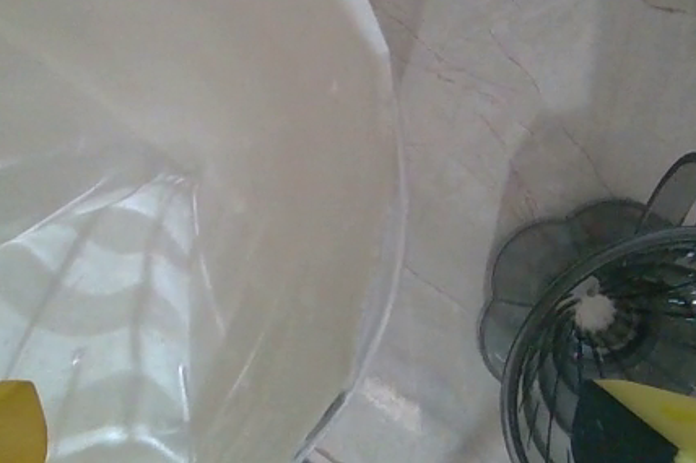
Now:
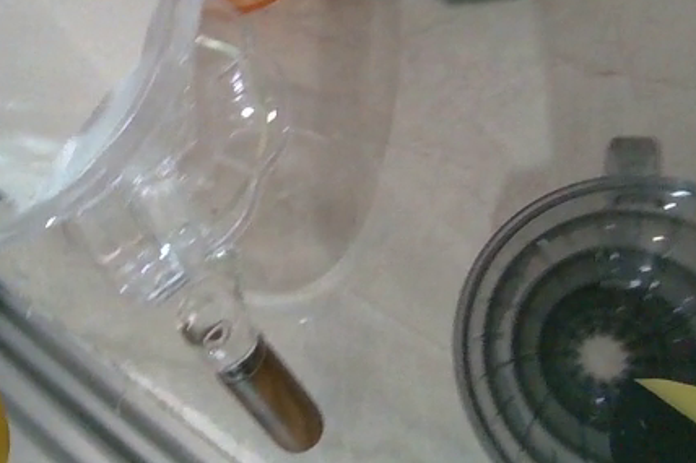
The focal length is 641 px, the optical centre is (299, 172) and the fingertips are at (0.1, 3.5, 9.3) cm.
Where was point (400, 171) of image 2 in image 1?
[417, 96]
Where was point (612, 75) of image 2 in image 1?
[673, 12]
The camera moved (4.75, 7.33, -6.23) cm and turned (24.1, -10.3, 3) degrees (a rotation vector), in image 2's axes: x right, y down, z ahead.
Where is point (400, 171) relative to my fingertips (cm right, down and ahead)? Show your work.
Match in image 1: (417, 96)
Lens distortion: small
With the camera's turn undone = (417, 96) rotated by (-24.1, 10.3, -3) degrees = (553, 366)
Disparity in y = 366 − 171 = 195 px
Pixels from centre = 366 − 172 = 194 px
Depth = (focal length × move down − pixels from centre × move ahead) / disparity = (641 × 7.33 − 194 × (-6.23)) / 195 = (4698.53 − (-1208.62)) / 195 = 5907.15 / 195 = 30.3 cm
Right of the camera = (x − centre x) × depth / focal length = (400 − 299) × 30.3 / 641 = 4.8 cm
Down from the camera = (y − centre y) × depth / focal length = (171 − 172) × 30.3 / 641 = 0.0 cm
Offset = (right, down, depth) − fingertips = (4.8, 0.0, 30.3) − (0.1, 3.5, 9.3) = (4.7, -3.5, 21.0) cm
If I closed now, would that point be between the fingertips? no
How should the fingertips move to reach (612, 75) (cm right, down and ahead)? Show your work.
Match in image 1: (673, 12)
Lens distortion: small
With the camera's turn undone = (673, 12) rotated by (-24.1, 10.3, -3) degrees = (833, 259)
Disparity in x = 833 − 612 = 221 px
Pixels from centre = 833 − 299 = 534 px
Depth = (focal length × move right − pixels from centre × move ahead) / disparity = (641 × 4.75 − 534 × (-6.23)) / 221 = (3044.75 − (-3326.82)) / 221 = 6371.57 / 221 = 28.8 cm
Right of the camera = (x − centre x) × depth / focal length = (612 − 299) × 28.8 / 641 = 14.1 cm
Down from the camera = (y − centre y) × depth / focal length = (75 − 172) × 28.8 / 641 = -4.4 cm
Offset = (right, down, depth) − fingertips = (14.1, -4.4, 28.8) − (0.1, 3.5, 9.3) = (14.0, -7.9, 19.5) cm
If I closed now, would that point be between the fingertips? no
